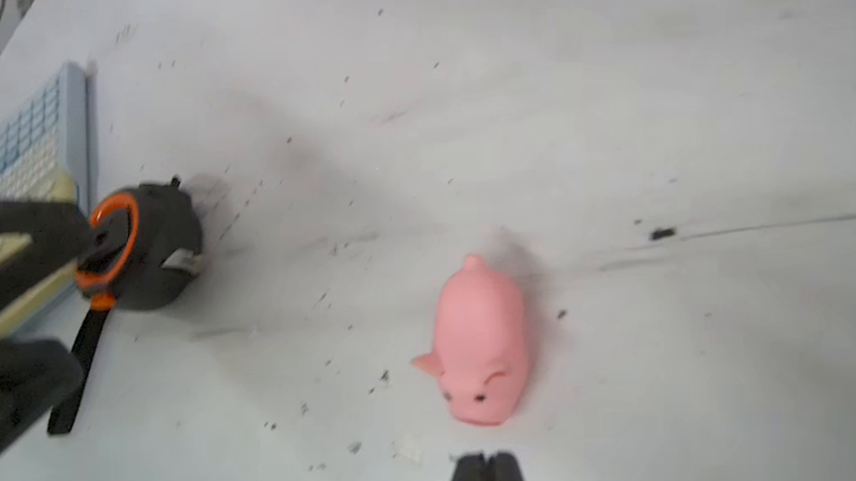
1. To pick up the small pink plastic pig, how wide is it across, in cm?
3.1
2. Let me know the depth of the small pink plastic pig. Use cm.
16.9
